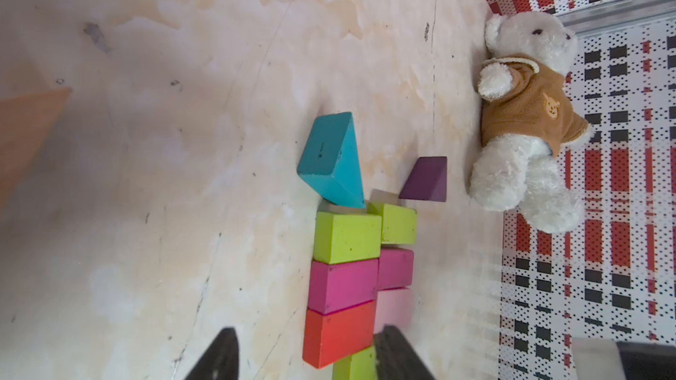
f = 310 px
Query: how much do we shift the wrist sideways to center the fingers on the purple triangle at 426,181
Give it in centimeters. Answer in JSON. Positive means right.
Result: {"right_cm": 11.1}
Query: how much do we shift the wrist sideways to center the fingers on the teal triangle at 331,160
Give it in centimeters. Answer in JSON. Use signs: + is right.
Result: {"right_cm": 1.4}
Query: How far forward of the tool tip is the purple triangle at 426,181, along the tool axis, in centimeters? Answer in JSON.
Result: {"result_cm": 19.2}
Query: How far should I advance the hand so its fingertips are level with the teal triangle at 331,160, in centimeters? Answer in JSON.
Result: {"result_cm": 10.1}
